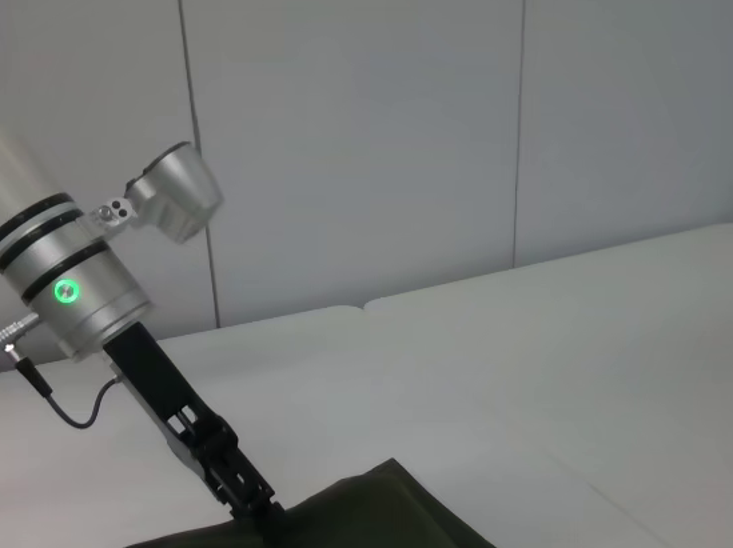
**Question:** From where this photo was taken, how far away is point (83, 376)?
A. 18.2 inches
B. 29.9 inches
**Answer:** B

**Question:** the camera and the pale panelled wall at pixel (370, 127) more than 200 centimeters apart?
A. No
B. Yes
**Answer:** A

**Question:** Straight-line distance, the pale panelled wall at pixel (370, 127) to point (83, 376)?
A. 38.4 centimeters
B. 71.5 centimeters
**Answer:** A

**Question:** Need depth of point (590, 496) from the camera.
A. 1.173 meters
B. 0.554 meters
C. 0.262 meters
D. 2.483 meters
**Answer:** B

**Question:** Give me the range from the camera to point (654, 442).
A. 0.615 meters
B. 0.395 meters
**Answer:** A

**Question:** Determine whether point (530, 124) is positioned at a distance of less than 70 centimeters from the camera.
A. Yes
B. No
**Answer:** B

